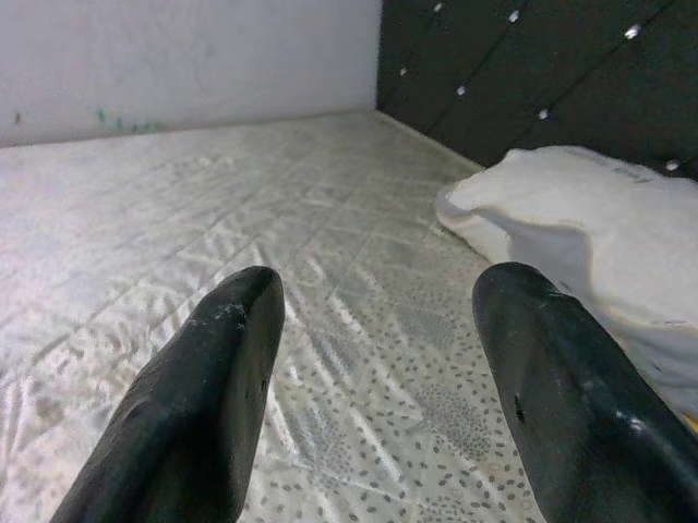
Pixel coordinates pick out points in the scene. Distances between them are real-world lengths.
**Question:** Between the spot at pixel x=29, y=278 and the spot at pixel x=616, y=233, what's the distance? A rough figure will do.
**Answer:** Around 35 inches

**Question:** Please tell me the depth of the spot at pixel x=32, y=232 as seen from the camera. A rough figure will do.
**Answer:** Around 32 inches

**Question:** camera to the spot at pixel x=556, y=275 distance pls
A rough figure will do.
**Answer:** Around 26 inches

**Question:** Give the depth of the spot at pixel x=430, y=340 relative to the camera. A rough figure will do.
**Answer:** Around 25 inches

